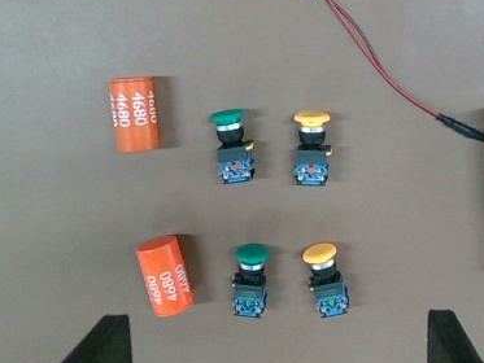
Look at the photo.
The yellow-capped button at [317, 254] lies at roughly 56.4 cm from the camera.
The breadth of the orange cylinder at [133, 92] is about 4.4 cm.
